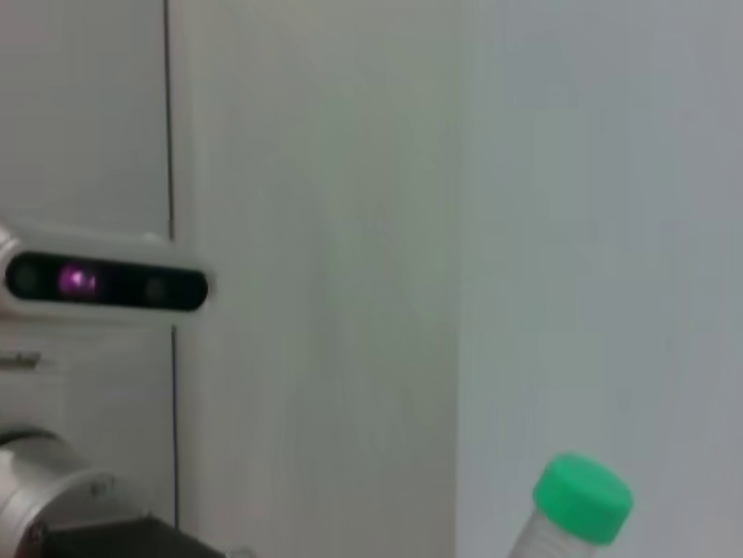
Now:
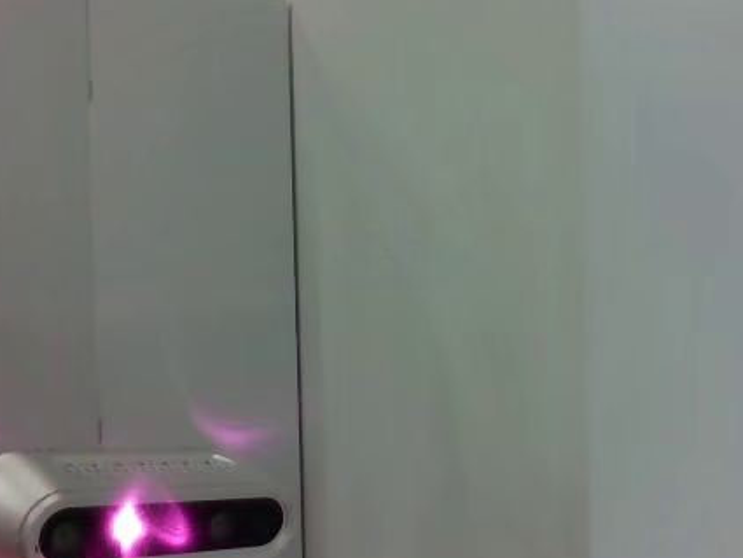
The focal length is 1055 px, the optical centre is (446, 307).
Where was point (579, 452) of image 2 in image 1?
[448, 308]
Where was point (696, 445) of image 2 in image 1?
[555, 287]
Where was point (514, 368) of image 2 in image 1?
[390, 231]
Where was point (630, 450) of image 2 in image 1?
[496, 295]
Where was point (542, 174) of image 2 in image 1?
[423, 41]
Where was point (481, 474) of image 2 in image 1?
[354, 333]
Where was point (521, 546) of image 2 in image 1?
[391, 398]
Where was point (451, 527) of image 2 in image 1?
[324, 384]
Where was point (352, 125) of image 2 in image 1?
out of view
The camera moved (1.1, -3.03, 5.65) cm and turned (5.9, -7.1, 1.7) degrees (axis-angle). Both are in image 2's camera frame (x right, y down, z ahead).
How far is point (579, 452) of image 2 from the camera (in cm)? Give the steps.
Same point in image 1: (448, 308)
Lens distortion: small
Without the rotation = (448, 308) rotated by (-5.9, 7.1, -1.7) degrees = (582, 416)
Shift in y = 416 - 452 = -36 px
Pixels from centre = 416 - 307 = 109 px
Depth = (focal length × move down - pixels from centre × move ahead) / shift = (1055 × (-3.03) - 109 × 5.65) / (-36) = (-3196.65 - 615.85) / (-36) = -3812.5 / (-36) = 105.9 cm
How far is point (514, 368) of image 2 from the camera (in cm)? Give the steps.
Same point in image 1: (390, 231)
Lens distortion: small
Without the rotation = (390, 231) rotated by (-5.9, 7.1, -1.7) degrees = (520, 340)
Shift in y = 340 - 368 = -28 px
Pixels from centre = 340 - 307 = 33 px
Depth = (focal length × move down - pixels from centre × move ahead) / shift = (1055 × (-3.03) - 33 × 5.65) / (-28) = (-3196.65 - 186.45) / (-28) = -3383.1 / (-28) = 120.8 cm
